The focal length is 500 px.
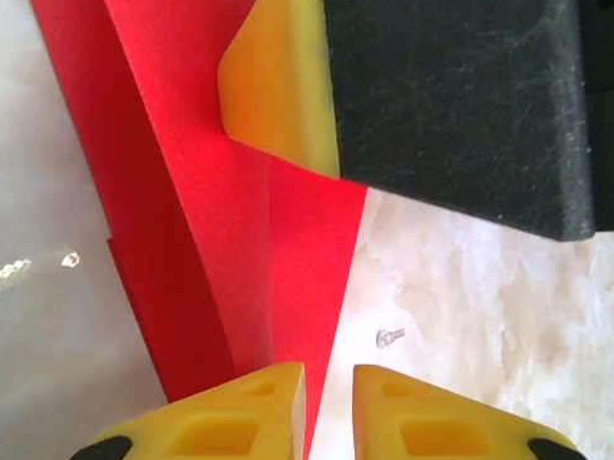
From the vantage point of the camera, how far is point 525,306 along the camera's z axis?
0.221 metres

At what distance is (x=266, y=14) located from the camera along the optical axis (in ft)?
0.236

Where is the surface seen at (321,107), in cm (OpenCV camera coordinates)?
(0.2, -1.7, 6.6)

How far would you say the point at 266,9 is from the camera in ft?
0.235

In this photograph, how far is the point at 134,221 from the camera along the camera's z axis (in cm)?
10.4

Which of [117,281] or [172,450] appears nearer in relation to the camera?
[172,450]

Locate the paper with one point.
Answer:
[184,153]

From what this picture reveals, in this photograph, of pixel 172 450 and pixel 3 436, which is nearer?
pixel 172 450

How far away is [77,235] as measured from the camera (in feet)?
0.338

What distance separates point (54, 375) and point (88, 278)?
0.019m

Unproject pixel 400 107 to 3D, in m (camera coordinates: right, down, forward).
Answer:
(0.012, -0.015, 0.061)

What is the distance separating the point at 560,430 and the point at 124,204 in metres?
0.224

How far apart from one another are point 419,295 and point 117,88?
0.387 feet

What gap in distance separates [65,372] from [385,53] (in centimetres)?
8.5

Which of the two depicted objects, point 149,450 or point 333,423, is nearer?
point 149,450

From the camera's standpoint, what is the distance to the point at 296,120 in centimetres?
7.0

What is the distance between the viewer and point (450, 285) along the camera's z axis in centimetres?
18.5

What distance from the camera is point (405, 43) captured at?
5.9cm
